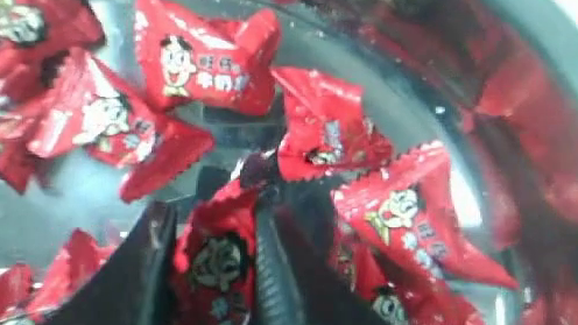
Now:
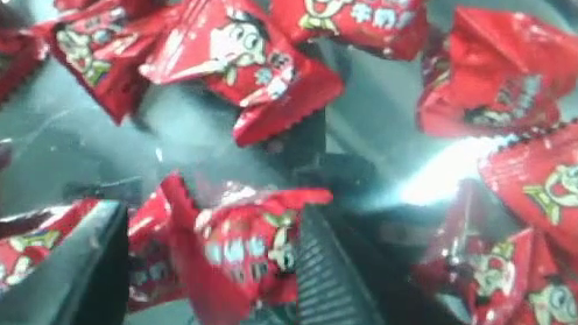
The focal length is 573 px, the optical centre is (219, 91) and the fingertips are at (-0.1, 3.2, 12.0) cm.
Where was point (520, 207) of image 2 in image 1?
[363, 232]
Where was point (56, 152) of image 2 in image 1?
out of view
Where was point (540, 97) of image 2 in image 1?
[342, 138]
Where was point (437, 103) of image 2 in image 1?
[287, 149]
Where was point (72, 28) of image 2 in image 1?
out of view
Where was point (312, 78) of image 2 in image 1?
[177, 138]
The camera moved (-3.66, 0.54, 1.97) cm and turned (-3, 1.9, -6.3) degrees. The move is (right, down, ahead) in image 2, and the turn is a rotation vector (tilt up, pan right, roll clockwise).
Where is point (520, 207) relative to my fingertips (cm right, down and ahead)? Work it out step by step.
In image 1: (363, 232)
Lens distortion: small
With the camera's turn undone = (363, 232) rotated by (3, -1.9, 6.3) degrees = (327, 213)
Shift in x = 327 - 520 = -193 px
Pixels from centre = 327 - 219 = 108 px
Depth = (focal length * move right - pixels from centre * move ahead) / shift = (573 * (-3.66) - 108 * 1.97) / (-193) = (-2097.18 - 212.76) / (-193) = -2309.94 / (-193) = 12.0 cm
Right of the camera = (x - centre x) * depth / focal length = (520 - 219) * 12.0 / 573 = 6.3 cm
Down from the camera = (y - centre y) * depth / focal length = (207 - 91) * 12.0 / 573 = 2.4 cm
Offset = (right, down, depth) - fingertips = (6.3, 2.4, 12.0) - (-0.1, 3.2, 12.0) = (6.4, -0.8, 0.0) cm
Between the fingers? no
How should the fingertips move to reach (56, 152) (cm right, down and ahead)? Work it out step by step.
In image 1: out of view, so can't triangulate
Depth by eye ≈ 14.2 cm
Right of the camera = (x - centre x) * depth / focal length = (56 - 219) * 14.2 / 573 = -4.0 cm
Down from the camera = (y - centre y) * depth / focal length = (152 - 91) * 14.2 / 573 = 1.5 cm
Offset = (right, down, depth) - fingertips = (-4.0, 1.5, 14.2) - (-0.1, 3.2, 12.0) = (-3.9, -1.7, 2.2) cm
Between the fingers? no
